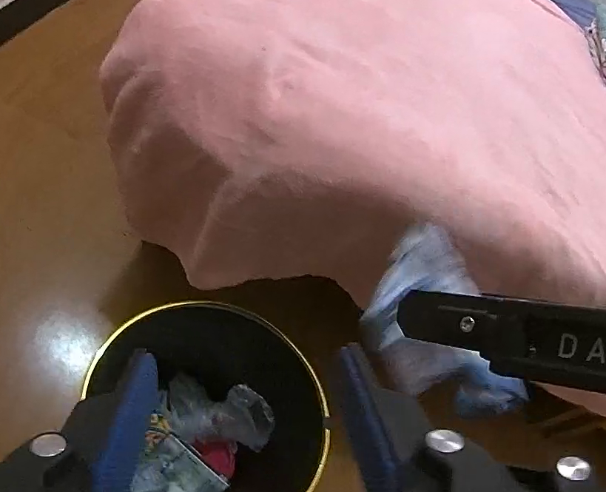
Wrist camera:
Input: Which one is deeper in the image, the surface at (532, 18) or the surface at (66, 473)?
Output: The surface at (532, 18) is farther.
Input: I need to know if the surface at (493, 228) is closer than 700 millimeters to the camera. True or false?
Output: True
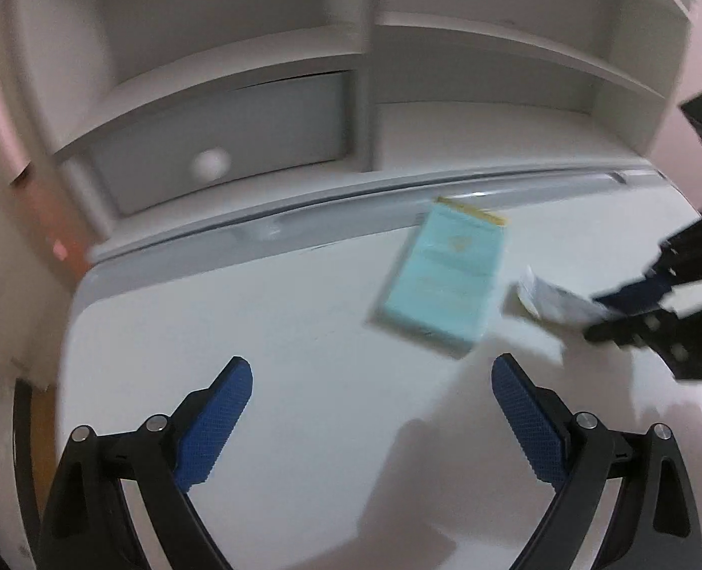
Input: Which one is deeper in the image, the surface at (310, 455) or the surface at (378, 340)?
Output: The surface at (378, 340) is farther.
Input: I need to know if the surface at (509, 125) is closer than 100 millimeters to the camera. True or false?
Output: False
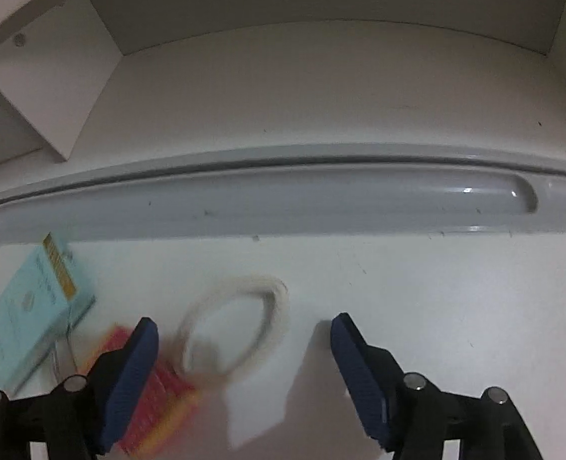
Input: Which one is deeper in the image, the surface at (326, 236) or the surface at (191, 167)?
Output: The surface at (191, 167) is farther.
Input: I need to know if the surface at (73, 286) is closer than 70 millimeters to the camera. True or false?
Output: False
